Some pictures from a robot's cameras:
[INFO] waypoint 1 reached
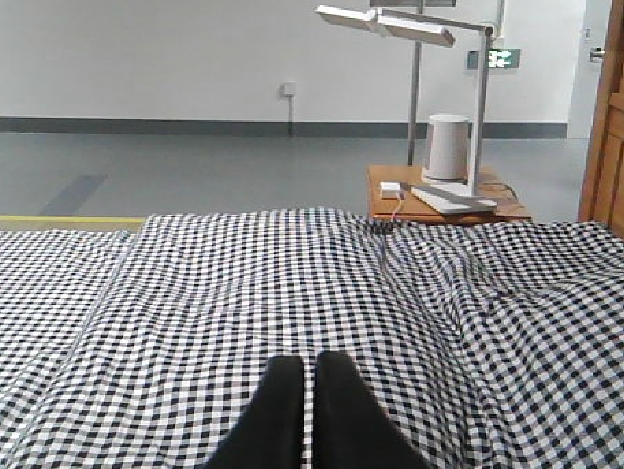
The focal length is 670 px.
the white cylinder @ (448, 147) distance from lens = 188.6 cm.
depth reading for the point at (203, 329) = 97.5 cm.
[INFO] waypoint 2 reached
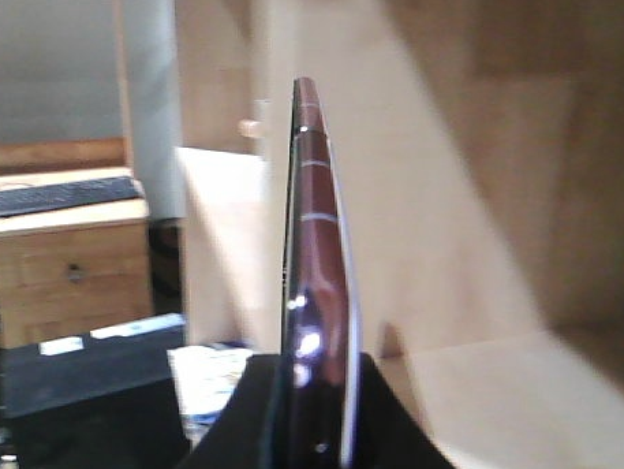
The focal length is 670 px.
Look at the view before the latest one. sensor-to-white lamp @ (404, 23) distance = 150.5 cm.
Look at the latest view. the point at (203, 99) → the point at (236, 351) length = 38.4 cm.
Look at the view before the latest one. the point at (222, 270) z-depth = 119.2 cm.
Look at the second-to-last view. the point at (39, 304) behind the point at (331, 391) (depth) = 108.2 cm.
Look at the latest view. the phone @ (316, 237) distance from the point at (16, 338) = 189.1 cm.
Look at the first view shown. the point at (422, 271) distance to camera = 126.4 cm.
